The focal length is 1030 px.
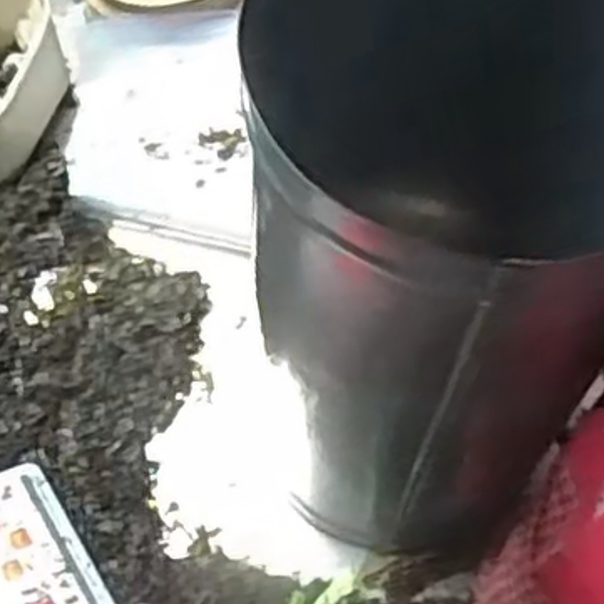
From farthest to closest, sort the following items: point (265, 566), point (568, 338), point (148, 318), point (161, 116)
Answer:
point (161, 116)
point (148, 318)
point (265, 566)
point (568, 338)

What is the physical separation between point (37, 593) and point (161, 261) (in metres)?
0.318

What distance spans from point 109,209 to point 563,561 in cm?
52.0

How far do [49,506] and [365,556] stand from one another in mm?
241

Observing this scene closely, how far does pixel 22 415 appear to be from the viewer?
31.27 inches

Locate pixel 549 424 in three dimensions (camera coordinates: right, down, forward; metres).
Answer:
(0.144, 0.072, 0.611)

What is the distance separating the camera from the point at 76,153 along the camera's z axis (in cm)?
92.9

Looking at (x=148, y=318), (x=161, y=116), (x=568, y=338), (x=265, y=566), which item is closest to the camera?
(x=568, y=338)

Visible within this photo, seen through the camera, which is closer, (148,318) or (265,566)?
(265,566)

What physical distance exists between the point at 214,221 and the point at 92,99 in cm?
18.6

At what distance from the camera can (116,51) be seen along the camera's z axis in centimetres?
97.8

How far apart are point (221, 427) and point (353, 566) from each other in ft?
0.517

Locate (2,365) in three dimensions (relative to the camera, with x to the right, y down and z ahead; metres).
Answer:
(-0.247, 0.051, 0.830)

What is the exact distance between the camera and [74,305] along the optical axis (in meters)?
0.872

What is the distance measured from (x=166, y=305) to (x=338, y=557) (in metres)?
0.254

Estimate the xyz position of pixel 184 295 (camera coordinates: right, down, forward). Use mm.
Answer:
(-98, -5, 860)

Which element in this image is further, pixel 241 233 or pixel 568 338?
pixel 241 233

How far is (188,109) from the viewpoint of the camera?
960 millimetres

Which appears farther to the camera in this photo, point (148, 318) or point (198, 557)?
point (148, 318)

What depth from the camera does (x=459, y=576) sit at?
2.518 feet

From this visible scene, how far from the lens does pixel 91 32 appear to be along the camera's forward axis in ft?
3.201

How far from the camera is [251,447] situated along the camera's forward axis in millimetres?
820

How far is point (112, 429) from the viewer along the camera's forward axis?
800 millimetres
